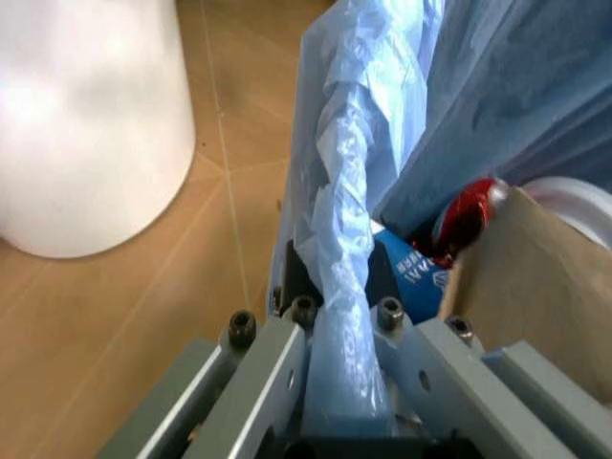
Compute the depth of the spot at pixel 287,81 in camera coordinates. Roughly is fine. Reply in plain English.
Answer: In camera coordinates, the spot at pixel 287,81 has a depth of 26 inches.
Estimate depth: the spot at pixel 156,164. Roughly is fine. Reply in plain English.
Answer: From the lens, the spot at pixel 156,164 is about 18 inches away.
Compute the depth of the spot at pixel 271,116 in camera coordinates. Roughly is fine. Reply in plain English.
Answer: The depth of the spot at pixel 271,116 is 24 inches.
What distance separates the spot at pixel 287,81 from the spot at pixel 43,115? Roughly is fine. Reply in plain English.
Answer: From the spot at pixel 287,81 to the spot at pixel 43,115 it is 17 inches.
